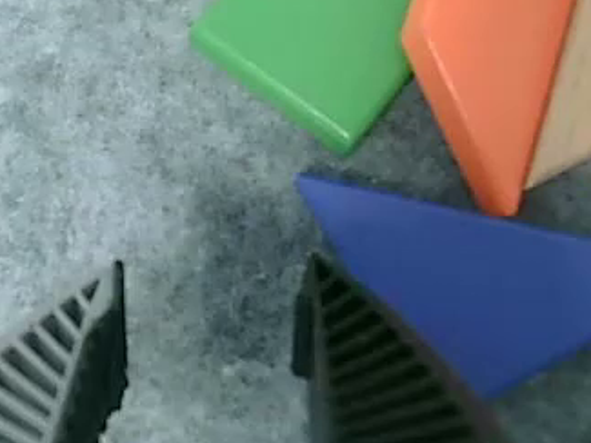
From the viewpoint of this photo, the point at (x=319, y=11) is 133 millimeters away.
In this photo, of the point at (x=557, y=354) and the point at (x=122, y=51), the one closer to the camera is the point at (x=557, y=354).
The point at (x=180, y=115) sits 146 millimeters from the camera.
The depth of the point at (x=526, y=122) is 130 millimeters.
The real-world distance between the point at (x=180, y=115) and the point at (x=122, y=51) is approximately 17 millimeters.
